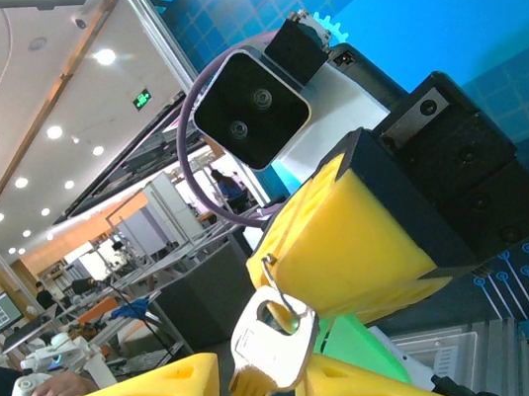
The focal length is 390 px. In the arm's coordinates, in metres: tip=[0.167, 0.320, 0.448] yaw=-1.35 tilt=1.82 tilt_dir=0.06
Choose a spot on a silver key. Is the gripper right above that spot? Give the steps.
Silver key: at (275, 339)
Spot straight below the gripper: (256, 371)
Offset right in the picture: about 0.007 m
Offset up in the picture: about 0.000 m
Picture right, in the arm's axes = (cos(yaw), sin(yaw)) = (cos(-1.35), sin(-1.35)) = (0.219, -0.976)
Picture up, in the arm's axes = (-sin(yaw), cos(yaw)) = (0.976, 0.219)
Move = offset right * picture right + offset up * picture up = 0.007 * (0.219, -0.976) + 0.000 * (0.976, 0.219) = (0.002, -0.007) m
Target = tip + move = (0.167, 0.320) + (0.002, -0.007) = (0.169, 0.313) m
Length of the move = sqrt(0.002^2 + (-0.007)^2) = 0.007 m
Lined up (within 0.02 m)? 0.007 < 0.02, so yes
